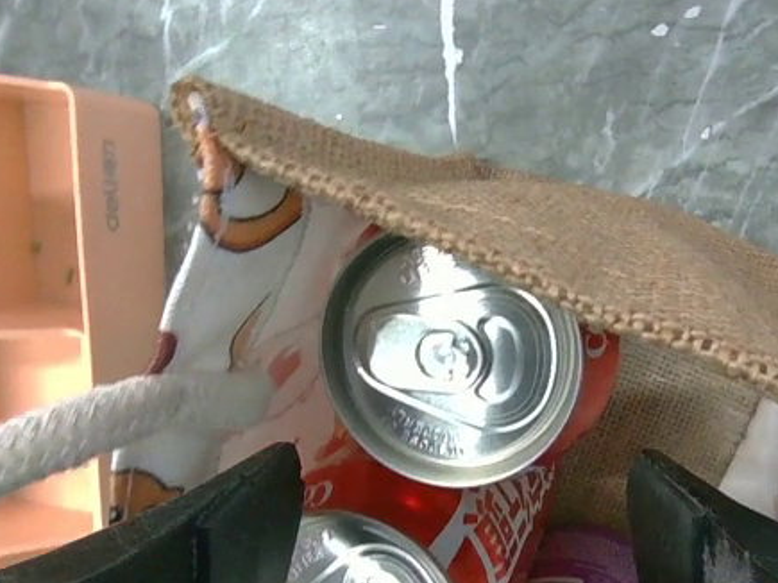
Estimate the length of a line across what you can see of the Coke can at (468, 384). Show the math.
Actual size ≈ 5.7 cm
Edge pixels: (324, 313), (575, 438)
Apparent size = √((575 - 324)² + (438 - 313)²) = 280 px
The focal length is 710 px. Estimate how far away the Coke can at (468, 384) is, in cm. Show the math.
Depth = focal length · actual size / apparent size = 710 · 5.7 / 280 = 14.5 cm
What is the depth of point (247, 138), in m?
0.100
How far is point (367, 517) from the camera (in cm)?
15.1
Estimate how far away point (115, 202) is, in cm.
24.8
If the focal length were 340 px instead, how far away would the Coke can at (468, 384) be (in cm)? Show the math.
Depth = focal length · actual size / apparent size = 340 · 5.7 / 280 = 6.9 cm
